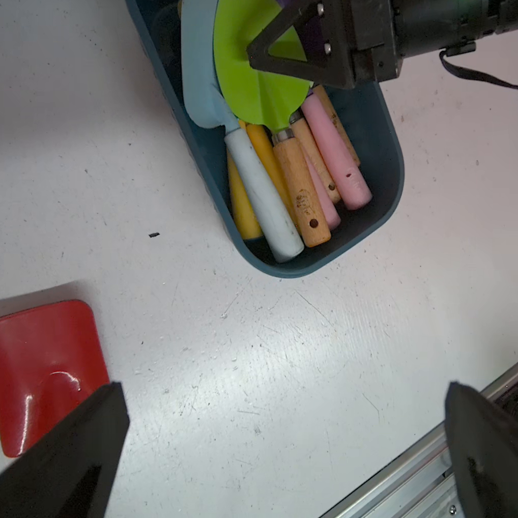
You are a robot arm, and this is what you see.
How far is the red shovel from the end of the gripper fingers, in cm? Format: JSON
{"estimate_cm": 21.3}
